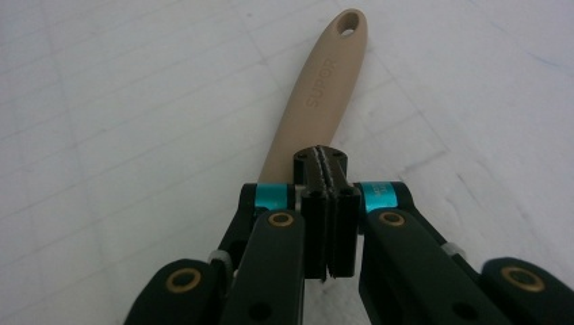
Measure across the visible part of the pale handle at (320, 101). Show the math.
True span ≈ 1.9 cm
Endpoints: (293, 89), (342, 111)
Span in the image = √((342 − 293)² + (111 − 89)²) = 54 px
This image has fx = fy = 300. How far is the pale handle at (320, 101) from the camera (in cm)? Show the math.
Depth = focal length × true span ÷ span in the image = 300 × 1.9 ÷ 54 = 10.6 cm
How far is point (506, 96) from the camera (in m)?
0.125
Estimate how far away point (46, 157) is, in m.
0.132
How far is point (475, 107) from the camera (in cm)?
12.5
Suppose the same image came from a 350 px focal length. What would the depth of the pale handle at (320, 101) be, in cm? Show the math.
Depth = focal length × true span ÷ span in the image = 350 × 1.9 ÷ 54 = 12.3 cm
